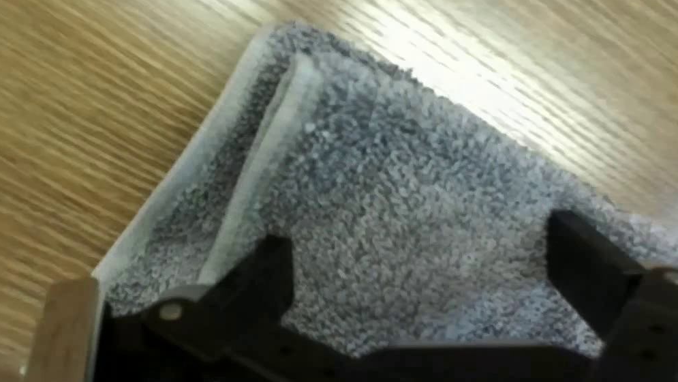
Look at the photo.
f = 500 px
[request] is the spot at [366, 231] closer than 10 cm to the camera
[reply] no
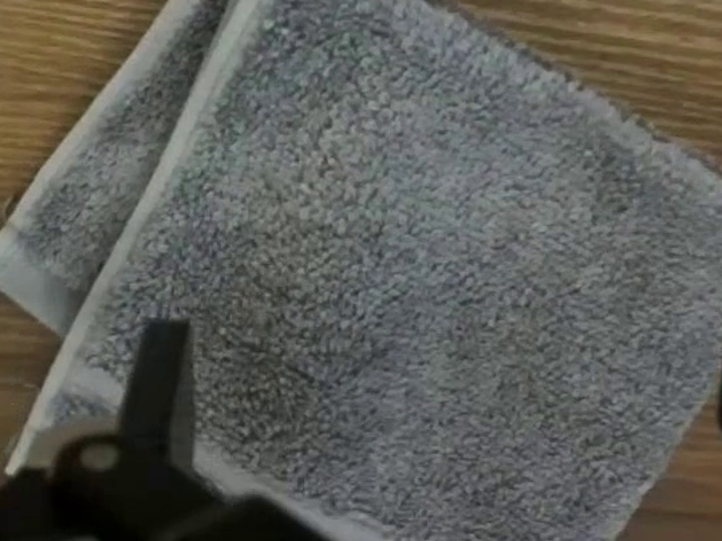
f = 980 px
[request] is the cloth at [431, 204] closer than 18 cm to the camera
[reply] no
